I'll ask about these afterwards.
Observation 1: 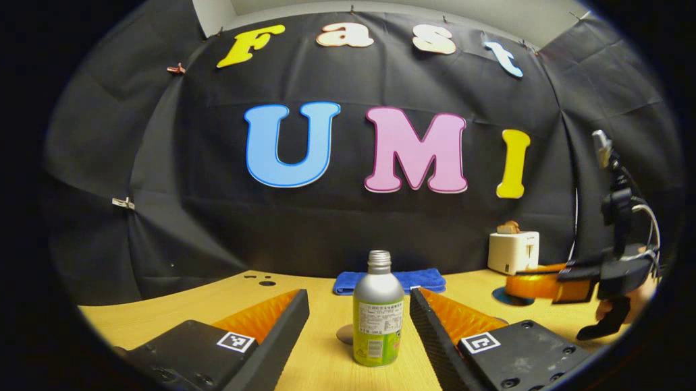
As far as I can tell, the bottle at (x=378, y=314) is 202 mm from the camera.
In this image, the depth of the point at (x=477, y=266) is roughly 653 mm.
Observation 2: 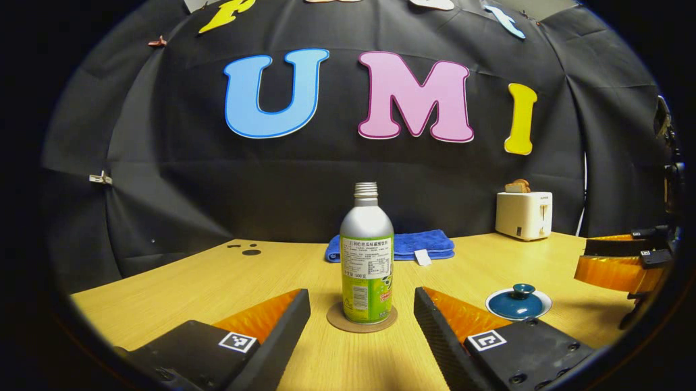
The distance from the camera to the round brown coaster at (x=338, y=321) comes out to 222 mm.
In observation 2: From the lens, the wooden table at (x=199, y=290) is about 271 mm away.
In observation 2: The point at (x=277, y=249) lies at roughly 554 mm from the camera.
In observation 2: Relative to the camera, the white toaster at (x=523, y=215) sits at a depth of 467 mm.
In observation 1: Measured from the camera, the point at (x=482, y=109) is 634 mm away.
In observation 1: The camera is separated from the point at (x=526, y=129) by 619 mm.
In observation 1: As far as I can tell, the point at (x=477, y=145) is 628 mm from the camera.
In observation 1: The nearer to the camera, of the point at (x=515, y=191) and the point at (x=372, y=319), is the point at (x=372, y=319).
